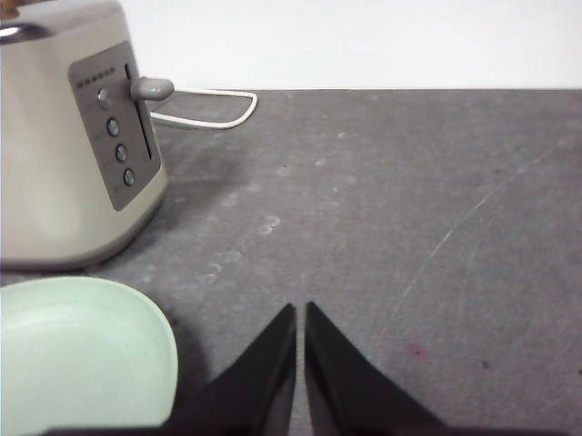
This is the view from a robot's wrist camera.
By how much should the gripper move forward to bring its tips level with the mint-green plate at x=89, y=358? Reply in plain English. That'd be 10.3 centimeters.
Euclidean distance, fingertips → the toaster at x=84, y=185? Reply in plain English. approx 23.1 centimeters
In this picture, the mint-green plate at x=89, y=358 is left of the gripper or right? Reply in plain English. Left for the mint-green plate at x=89, y=358.
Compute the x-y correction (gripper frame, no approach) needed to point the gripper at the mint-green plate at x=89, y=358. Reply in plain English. It's 13.0 centimeters to the left and 10.2 centimeters down.
